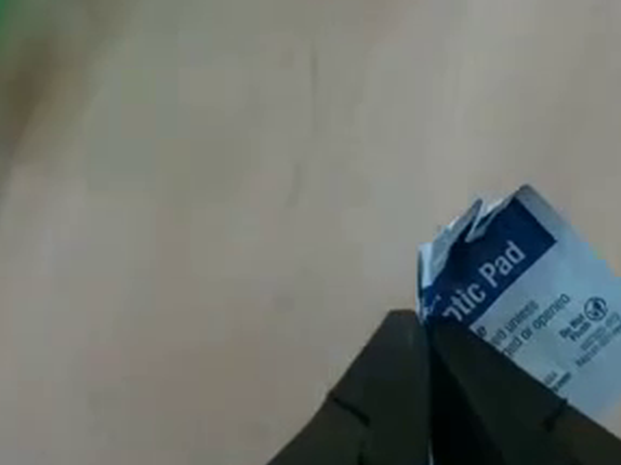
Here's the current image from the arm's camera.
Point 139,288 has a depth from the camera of 160 mm.
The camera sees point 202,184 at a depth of 164 mm.
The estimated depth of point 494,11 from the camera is 167 mm.
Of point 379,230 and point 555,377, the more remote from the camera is point 379,230.
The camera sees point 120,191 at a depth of 166 mm.
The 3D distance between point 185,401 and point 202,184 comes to 48 mm.
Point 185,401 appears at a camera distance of 154 mm.
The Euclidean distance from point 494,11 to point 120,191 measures 99 mm.
